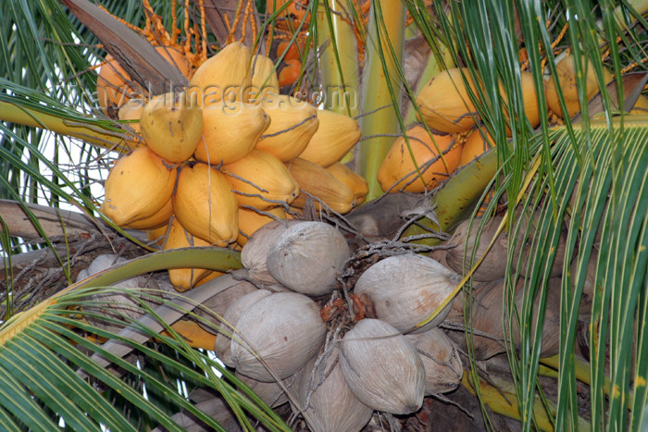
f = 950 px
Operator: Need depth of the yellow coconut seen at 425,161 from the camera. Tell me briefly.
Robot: The z-distance from the camera to the yellow coconut seen at 425,161 is 87.0 in.
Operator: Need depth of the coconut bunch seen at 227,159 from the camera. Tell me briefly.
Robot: The z-distance from the camera to the coconut bunch seen at 227,159 is 78.8 in.
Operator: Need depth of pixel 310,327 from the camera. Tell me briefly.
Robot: The z-distance from the camera to pixel 310,327 is 74.6 in.
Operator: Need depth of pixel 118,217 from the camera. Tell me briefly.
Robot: The z-distance from the camera to pixel 118,217 is 75.7 in.
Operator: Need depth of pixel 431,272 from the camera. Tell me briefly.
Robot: The z-distance from the camera to pixel 431,272 is 74.5 in.
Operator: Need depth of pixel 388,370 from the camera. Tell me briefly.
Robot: The z-distance from the camera to pixel 388,370 is 71.0 in.
